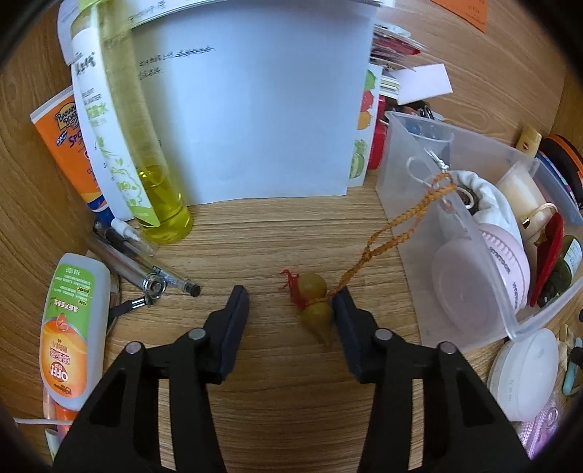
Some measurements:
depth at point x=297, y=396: 9.3 centimeters
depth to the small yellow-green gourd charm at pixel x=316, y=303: 11.4 centimeters
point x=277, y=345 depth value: 11.1 centimeters
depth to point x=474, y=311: 6.4 centimeters
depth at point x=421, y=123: 14.0 centimeters
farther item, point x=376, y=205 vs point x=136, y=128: point x=376, y=205
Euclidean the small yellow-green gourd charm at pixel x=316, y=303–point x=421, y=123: 15.6 centimeters
